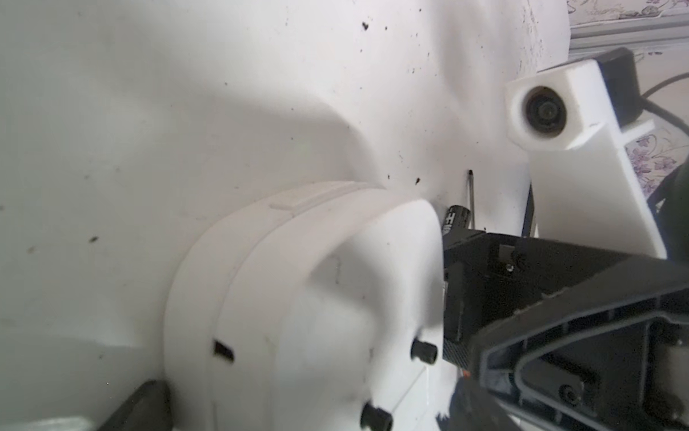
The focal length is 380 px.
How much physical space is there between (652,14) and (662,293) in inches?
29.20

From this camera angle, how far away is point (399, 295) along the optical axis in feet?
0.40

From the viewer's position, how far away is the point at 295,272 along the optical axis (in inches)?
3.28

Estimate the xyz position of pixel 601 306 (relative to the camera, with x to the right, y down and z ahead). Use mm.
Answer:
(81, 26, 133)

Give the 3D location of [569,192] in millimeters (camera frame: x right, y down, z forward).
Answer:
(97, -10, 176)

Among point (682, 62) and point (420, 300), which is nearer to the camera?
point (420, 300)

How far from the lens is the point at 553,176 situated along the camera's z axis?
0.18 m

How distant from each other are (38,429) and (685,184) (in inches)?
10.69

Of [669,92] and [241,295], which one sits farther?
[669,92]

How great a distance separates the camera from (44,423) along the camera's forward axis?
0.08 meters

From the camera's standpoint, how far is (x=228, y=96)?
0.10m

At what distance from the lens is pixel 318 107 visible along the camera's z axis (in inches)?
5.06

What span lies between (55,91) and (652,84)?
2.790 feet

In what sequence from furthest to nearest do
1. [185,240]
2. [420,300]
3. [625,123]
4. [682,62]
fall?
[682,62], [625,123], [420,300], [185,240]

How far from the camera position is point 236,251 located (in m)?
0.09

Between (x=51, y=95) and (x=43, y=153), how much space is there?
0.034ft

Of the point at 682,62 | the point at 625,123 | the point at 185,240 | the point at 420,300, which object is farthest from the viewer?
the point at 682,62

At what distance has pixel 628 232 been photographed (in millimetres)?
171

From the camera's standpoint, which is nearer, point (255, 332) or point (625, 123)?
point (255, 332)

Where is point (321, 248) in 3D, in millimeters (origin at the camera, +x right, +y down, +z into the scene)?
(-6, 7, 87)

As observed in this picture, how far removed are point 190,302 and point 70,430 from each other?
33 millimetres

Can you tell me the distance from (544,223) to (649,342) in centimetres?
6.3

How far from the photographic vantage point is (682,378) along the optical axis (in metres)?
0.13
